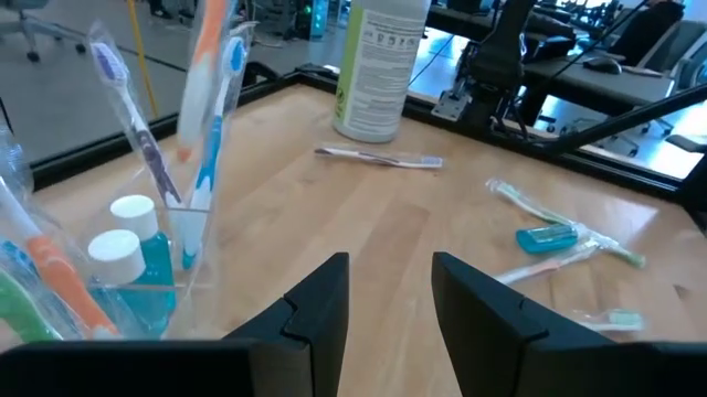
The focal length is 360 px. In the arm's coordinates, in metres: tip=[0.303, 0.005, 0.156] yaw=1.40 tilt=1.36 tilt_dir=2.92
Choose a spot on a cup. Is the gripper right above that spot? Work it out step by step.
Cup: pixel (132, 259)
Where the gripper would land: below the image
Offset right in the image ≈ -0.114 m
Offset up in the image ≈ 0.056 m
Image right, in the arm's axes = (cos(yaw), sin(yaw)) = (cos(1.40), sin(1.40)) = (0.170, 0.985)
Image up, in the arm's axes = (-sin(yaw), cos(yaw)) = (-0.985, 0.170)
Move = offset right * image right + offset up * image up = -0.114 * (0.170, 0.985) + 0.056 * (-0.985, 0.170) = (-0.075, -0.103) m
New position = tip + move = (0.303, 0.005) + (-0.075, -0.103) = (0.228, -0.098) m
Distance to move = sqrt((-0.075)^2 + (-0.103)^2) = 0.127 m
Lined up (within 0.02 m)? 0.127 >= 0.02, so no
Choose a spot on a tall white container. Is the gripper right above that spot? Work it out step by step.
Tall white container: pixel (380, 66)
Where the gripper would land: below the image
Offset right in the image ≈ 0.028 m
Offset up in the image ≈ 0.432 m
Image right, in the arm's axes = (cos(yaw), sin(yaw)) = (cos(1.40), sin(1.40)) = (0.170, 0.985)
Image up, in the arm's axes = (-sin(yaw), cos(yaw)) = (-0.985, 0.170)
Move = offset right * image right + offset up * image up = 0.028 * (0.170, 0.985) + 0.432 * (-0.985, 0.170) = (-0.421, 0.101) m
New position = tip + move = (0.303, 0.005) + (-0.421, 0.101) = (-0.118, 0.106) m
Distance to move = sqrt((-0.421)^2 + 0.101^2) = 0.433 m
Lined up (within 0.02 m)? 0.433 >= 0.02, so no
